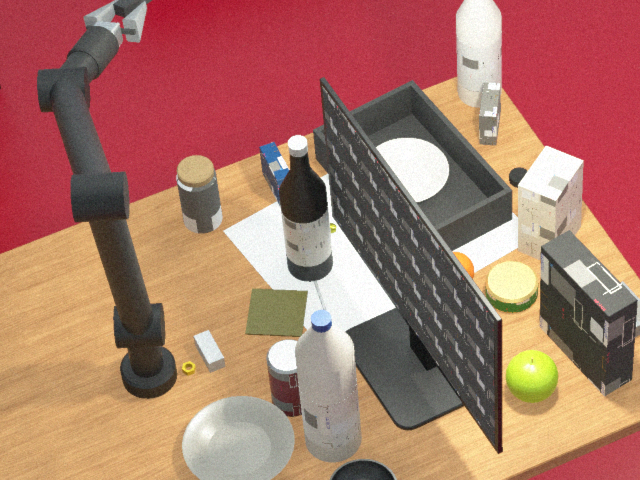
**Camera distance of the surface at (275,428)? In cm, please.**
362 cm from the camera.

**Camera distance of the surface at (429,80)? In cm, please.**
503 cm from the camera.

**Camera distance of the box near (489,114)? In cm, please.**
392 cm from the camera.

**Camera distance of the plate near (416,165)? In cm, please.**
395 cm from the camera.

**Camera distance of the tile near (276,312)? In cm, please.**
377 cm from the camera.

**Camera distance of the can near (511,287)? In cm, please.**
374 cm from the camera.

